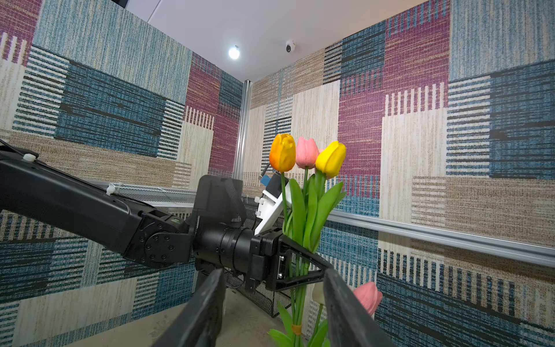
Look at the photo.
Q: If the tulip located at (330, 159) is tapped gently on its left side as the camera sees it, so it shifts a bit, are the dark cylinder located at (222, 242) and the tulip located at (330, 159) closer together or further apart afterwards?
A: Further apart.
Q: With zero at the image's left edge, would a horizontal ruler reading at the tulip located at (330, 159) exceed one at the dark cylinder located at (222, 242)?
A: Yes.
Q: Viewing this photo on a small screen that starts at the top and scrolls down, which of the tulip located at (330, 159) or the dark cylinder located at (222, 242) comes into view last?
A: The dark cylinder.
